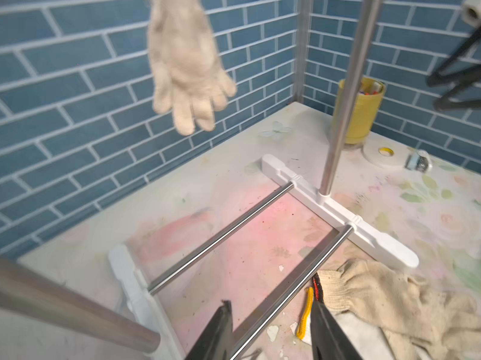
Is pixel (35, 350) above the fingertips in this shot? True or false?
false
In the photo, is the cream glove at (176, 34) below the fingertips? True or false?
false
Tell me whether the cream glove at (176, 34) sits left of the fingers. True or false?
true
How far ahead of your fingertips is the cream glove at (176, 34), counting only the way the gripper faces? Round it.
roughly 6 inches
